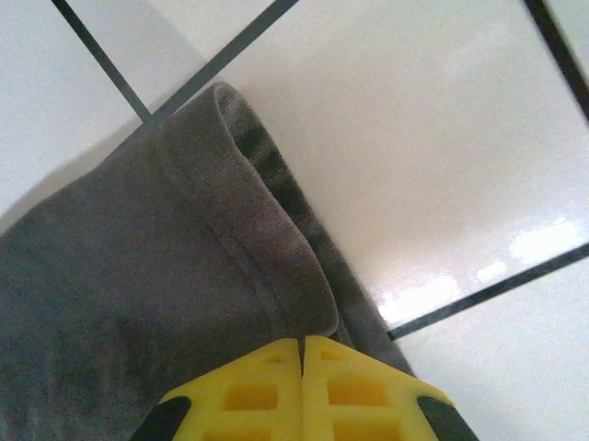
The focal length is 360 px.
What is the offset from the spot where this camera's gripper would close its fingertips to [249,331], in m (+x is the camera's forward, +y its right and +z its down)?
(0.023, -0.016, 0.000)

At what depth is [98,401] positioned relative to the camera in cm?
14.2

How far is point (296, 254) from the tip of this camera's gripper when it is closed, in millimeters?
28

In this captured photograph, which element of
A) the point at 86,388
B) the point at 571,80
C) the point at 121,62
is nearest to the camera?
the point at 571,80

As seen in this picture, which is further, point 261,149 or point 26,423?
point 26,423

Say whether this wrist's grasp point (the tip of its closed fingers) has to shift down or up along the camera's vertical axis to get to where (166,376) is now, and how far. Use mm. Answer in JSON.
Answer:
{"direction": "down", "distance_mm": 21}

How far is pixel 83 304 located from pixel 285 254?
82 mm

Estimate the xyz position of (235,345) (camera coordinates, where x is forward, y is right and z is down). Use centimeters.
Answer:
(11.9, -1.9, 4.0)

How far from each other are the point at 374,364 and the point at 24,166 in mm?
135

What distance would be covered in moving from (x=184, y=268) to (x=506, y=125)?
100mm

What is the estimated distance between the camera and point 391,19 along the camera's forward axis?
9.0 centimetres

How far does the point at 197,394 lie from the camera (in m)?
0.064

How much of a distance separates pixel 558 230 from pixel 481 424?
0.073m

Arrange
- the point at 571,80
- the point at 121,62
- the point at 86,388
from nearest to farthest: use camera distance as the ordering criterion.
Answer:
the point at 571,80
the point at 121,62
the point at 86,388

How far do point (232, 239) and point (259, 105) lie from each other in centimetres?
4.0

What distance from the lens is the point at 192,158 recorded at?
0.101 metres

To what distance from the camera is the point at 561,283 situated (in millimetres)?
103

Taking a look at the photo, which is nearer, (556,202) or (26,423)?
(556,202)

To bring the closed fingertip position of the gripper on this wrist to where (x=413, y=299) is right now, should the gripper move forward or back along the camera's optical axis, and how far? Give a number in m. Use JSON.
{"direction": "forward", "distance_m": 0.021}

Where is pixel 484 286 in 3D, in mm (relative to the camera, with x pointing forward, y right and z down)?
(108, 57, 18)

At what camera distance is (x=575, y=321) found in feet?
0.345

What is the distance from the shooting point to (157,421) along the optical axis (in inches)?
2.24

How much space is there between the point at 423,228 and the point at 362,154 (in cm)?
2.8

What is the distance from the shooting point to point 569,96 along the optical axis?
0.287 ft

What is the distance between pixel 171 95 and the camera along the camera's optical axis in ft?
0.355

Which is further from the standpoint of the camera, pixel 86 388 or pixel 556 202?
pixel 86 388

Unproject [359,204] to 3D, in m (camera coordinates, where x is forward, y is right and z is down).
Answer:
(0.107, 0.019, -0.006)
